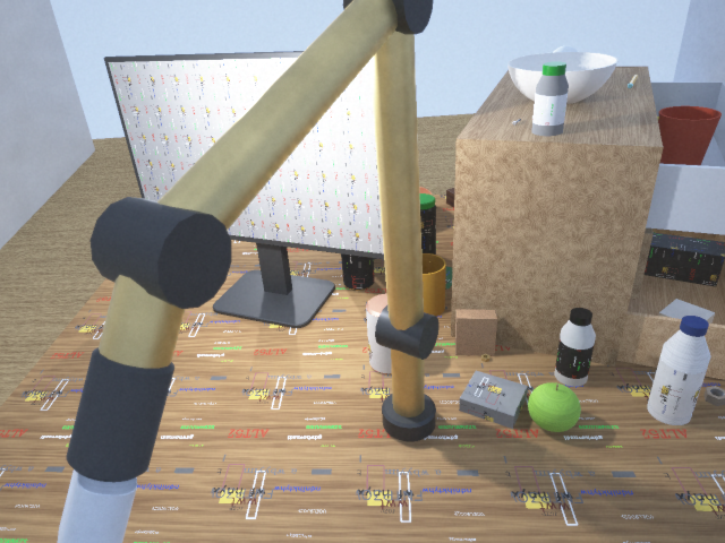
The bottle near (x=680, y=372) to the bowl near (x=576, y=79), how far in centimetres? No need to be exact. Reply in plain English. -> ~46cm
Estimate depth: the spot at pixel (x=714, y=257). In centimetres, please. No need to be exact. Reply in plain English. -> The camera is 107cm from the spot at pixel (x=714, y=257).
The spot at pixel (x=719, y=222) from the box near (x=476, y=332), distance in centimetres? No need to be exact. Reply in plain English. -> ~37cm
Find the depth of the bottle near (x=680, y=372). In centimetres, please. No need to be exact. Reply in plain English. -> It's 77cm away.
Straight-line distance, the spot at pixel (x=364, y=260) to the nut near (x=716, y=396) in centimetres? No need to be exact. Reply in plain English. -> Close to 61cm.
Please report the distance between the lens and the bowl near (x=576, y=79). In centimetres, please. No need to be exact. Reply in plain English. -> I'd estimate 89cm.
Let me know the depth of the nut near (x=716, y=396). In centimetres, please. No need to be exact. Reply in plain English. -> It's about 84cm away.
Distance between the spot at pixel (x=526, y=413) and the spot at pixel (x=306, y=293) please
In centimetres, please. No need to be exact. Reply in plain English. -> My estimate is 50cm.
